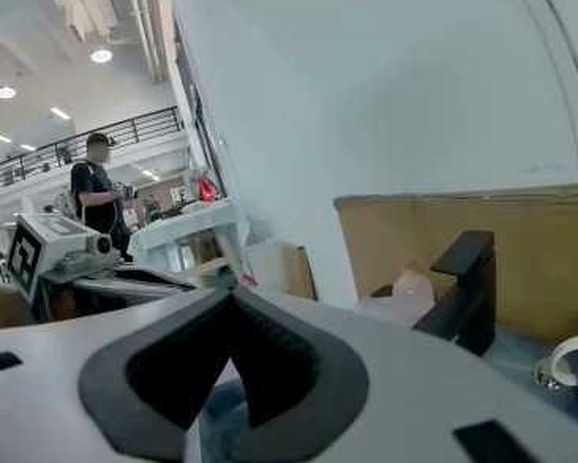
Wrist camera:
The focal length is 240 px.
In camera coordinates, the spot at <264, 56> has a depth of 75 cm.
Relative to the camera, the spot at <288, 207> sits at a depth of 113 cm.
Comparing how far the spot at <176, 223> and the spot at <163, 46> are from the camera, the nearer is the spot at <176, 223>.
The distance from the camera to the spot at <425, 59> is 32 cm.
The camera depth at the spot at <250, 100> is 106 cm.
Along the camera's viewing axis, the spot at <223, 5> is 84 cm out.
The actual distance between the spot at <163, 46> and the spot at <176, 223> is close to 564 cm.
Measured in 3D, the distance from the spot at <250, 100> to the spot at <425, 59> is 93 cm.
